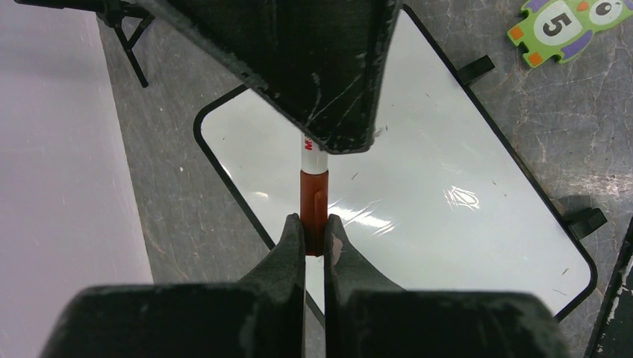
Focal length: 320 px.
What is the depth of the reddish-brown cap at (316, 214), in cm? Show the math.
Actual size ≈ 1.0 cm
Endpoints: (300, 214), (327, 214)
Apparent size = 327 − 300 = 27 px
Depth = focal length × actual size / apparent size = 320 × 1.0 / 27 = 11.9 cm
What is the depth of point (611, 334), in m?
0.296
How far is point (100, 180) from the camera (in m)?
0.585
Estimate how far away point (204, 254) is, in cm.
56.1
